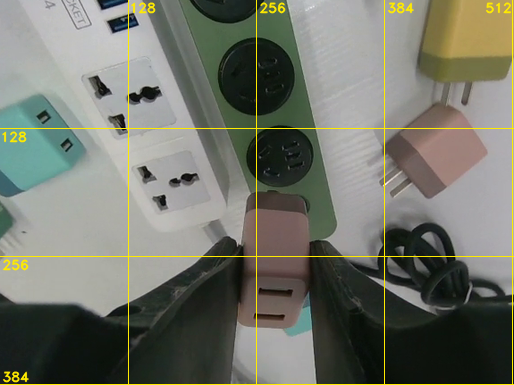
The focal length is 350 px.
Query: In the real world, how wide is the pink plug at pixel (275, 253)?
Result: 2.5 centimeters
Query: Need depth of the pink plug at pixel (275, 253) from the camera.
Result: 13.3 centimeters
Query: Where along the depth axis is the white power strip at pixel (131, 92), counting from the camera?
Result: 16.6 centimeters
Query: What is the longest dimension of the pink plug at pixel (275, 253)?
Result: 5.6 centimeters
